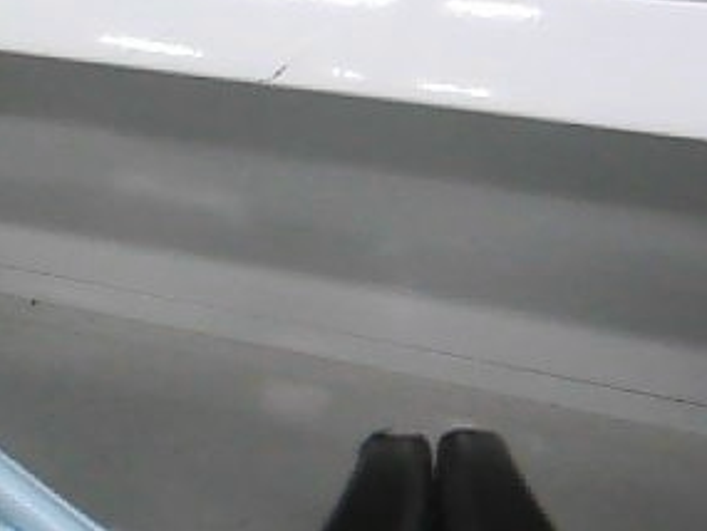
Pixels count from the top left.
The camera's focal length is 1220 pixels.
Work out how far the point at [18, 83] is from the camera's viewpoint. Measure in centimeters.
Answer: 78.6
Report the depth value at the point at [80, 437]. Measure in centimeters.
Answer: 67.8
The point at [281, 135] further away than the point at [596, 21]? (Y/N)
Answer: Y.
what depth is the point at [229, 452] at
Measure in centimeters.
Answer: 66.0
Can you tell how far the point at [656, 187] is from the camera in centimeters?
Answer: 62.4
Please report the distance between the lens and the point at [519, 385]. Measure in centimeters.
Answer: 69.9
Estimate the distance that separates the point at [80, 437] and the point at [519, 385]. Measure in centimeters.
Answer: 24.3
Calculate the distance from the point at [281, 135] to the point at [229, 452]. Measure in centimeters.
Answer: 18.4
